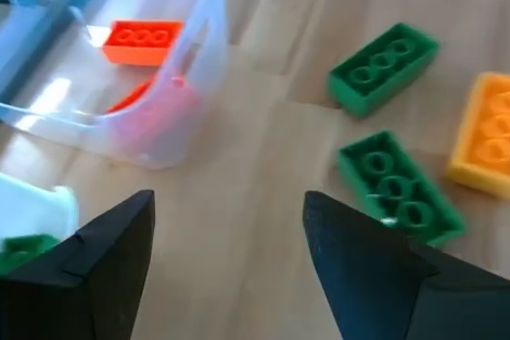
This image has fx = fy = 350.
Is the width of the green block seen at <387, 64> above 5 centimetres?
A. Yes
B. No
B.
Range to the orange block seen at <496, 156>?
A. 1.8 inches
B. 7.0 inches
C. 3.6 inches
B.
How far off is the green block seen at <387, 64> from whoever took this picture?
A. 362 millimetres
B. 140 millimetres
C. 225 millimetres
C.
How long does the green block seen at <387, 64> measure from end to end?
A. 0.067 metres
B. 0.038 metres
A.
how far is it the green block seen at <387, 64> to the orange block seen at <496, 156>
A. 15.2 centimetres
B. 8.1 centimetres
B.
